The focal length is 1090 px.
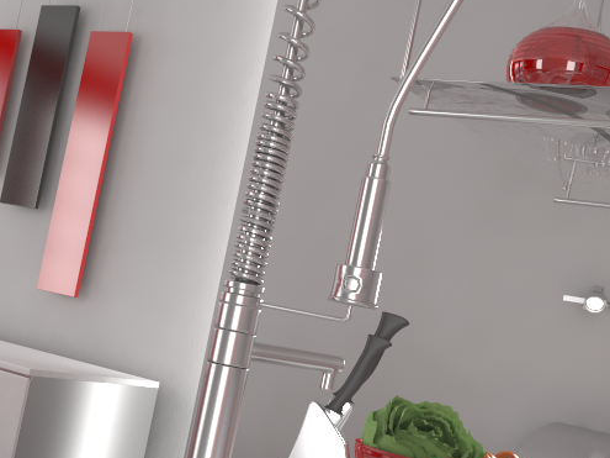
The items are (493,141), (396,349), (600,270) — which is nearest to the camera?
(493,141)

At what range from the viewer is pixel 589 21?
77.2 inches

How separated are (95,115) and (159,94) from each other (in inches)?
10.6

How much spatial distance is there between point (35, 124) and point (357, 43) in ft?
4.96

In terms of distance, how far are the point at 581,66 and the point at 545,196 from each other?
1097 millimetres

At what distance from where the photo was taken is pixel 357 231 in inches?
37.6

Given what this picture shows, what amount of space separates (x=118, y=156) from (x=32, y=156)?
1.30 feet

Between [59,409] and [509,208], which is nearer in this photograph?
[509,208]

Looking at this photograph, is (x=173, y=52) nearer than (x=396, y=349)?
No

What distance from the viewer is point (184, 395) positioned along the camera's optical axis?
3.70m

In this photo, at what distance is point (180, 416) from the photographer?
12.1 feet

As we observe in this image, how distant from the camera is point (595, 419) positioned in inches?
109

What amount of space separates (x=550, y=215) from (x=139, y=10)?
192 centimetres

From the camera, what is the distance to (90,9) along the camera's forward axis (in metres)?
4.27

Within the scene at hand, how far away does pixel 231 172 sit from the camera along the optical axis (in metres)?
3.77

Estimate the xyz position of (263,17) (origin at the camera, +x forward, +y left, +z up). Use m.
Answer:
(3.82, 0.15, 0.73)

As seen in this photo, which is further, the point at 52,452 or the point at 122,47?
the point at 122,47

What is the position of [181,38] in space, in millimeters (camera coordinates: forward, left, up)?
(3998, 450, 690)

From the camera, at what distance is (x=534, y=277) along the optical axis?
2921 millimetres

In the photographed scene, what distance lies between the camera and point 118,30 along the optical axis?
417 cm

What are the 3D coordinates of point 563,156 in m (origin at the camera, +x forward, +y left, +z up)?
(2.34, -0.54, 0.15)

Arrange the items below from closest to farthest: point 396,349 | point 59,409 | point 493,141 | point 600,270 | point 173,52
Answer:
point 493,141, point 600,270, point 396,349, point 59,409, point 173,52

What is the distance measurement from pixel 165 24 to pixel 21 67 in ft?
2.44
